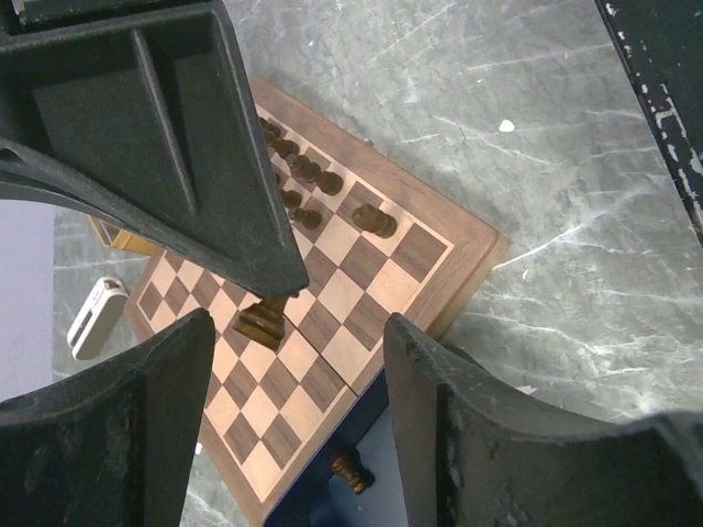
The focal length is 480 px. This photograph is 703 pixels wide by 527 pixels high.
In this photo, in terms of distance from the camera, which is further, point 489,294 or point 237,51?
point 489,294

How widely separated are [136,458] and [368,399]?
0.758 feet

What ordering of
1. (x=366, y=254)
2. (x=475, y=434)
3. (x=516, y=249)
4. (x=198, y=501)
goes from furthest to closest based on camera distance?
(x=198, y=501) > (x=366, y=254) > (x=516, y=249) > (x=475, y=434)

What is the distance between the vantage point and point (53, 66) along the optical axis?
0.363 ft

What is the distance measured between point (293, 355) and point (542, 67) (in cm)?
26.8

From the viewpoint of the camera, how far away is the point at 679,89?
280mm

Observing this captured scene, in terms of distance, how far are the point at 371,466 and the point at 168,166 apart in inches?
11.13

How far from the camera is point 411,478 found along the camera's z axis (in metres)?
0.106

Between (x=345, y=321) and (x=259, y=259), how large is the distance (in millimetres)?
221

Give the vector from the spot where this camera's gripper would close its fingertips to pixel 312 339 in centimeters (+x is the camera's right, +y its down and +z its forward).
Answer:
(-1.3, 3.9, 20.9)

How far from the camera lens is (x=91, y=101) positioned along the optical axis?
0.118m

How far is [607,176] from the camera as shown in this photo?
11.55 inches

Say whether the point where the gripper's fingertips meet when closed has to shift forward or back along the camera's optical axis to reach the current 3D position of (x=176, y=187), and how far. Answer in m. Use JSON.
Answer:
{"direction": "back", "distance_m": 0.025}

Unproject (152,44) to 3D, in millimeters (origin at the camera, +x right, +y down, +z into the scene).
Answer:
(-52, -57, 119)

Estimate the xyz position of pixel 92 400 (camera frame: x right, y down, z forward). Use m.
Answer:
(-0.044, 0.023, 0.077)

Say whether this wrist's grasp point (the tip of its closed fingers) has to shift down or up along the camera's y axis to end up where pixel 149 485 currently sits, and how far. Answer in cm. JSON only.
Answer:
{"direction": "down", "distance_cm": 2.6}

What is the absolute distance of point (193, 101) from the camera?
126 millimetres

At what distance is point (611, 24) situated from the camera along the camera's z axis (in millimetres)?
306

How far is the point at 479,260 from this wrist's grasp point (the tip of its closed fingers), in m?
0.182

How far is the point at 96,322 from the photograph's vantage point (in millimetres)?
528

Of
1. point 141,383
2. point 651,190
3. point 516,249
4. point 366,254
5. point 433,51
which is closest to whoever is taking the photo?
point 141,383

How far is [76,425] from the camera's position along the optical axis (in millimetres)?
64

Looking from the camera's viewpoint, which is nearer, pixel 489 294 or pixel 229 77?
pixel 229 77

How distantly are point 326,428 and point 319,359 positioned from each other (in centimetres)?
4.9

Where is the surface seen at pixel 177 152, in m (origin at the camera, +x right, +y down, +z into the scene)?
(-0.046, -0.030, 0.123)

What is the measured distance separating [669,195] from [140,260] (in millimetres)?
503
